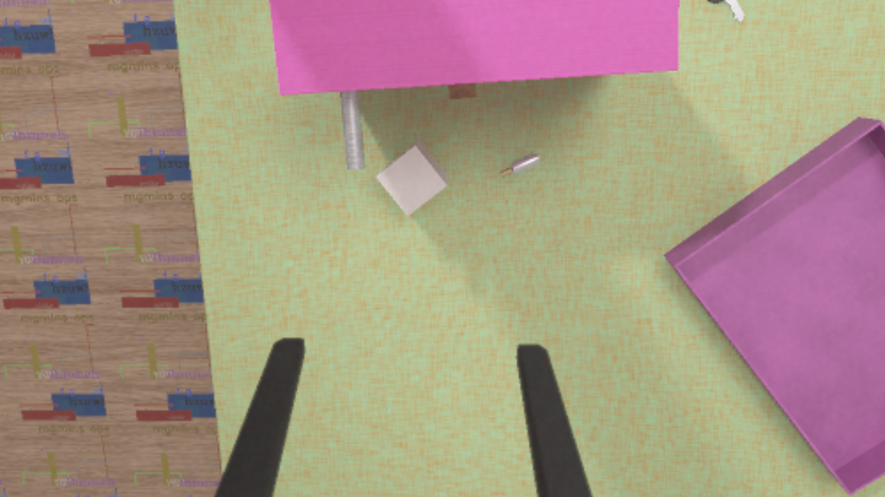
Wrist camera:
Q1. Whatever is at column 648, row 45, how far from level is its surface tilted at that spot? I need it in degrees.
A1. 0

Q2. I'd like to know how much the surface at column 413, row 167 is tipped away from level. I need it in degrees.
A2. 0

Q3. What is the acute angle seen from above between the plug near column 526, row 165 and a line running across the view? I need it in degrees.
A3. 25

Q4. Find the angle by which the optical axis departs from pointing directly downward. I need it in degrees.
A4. 16

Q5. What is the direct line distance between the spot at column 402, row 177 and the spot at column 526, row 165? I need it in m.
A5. 0.101

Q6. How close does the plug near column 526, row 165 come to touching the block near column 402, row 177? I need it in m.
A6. 0.042

